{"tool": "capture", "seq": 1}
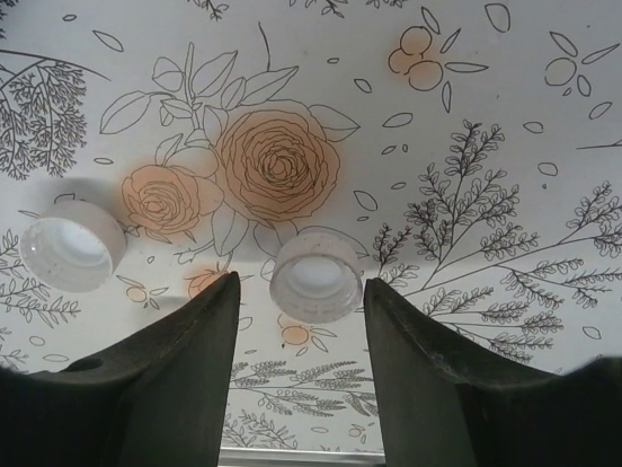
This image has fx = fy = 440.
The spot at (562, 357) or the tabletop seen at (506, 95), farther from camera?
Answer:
the spot at (562, 357)
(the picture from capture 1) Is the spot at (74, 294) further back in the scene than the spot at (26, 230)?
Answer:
yep
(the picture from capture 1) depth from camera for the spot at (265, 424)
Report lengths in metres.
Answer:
0.209 metres
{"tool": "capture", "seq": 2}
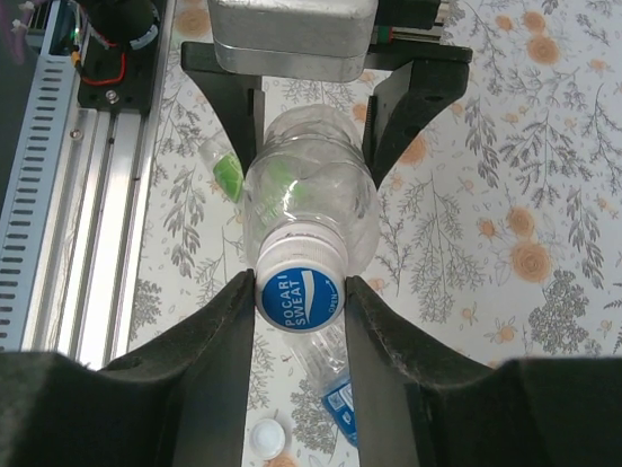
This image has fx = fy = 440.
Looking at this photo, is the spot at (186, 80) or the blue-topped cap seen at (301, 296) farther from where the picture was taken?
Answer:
the spot at (186, 80)
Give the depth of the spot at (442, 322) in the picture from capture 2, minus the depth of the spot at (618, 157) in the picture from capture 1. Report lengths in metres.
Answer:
0.284 metres
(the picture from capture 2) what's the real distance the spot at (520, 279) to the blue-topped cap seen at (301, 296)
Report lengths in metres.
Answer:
0.367 metres
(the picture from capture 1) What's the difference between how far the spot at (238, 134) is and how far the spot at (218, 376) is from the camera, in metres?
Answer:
0.021 metres
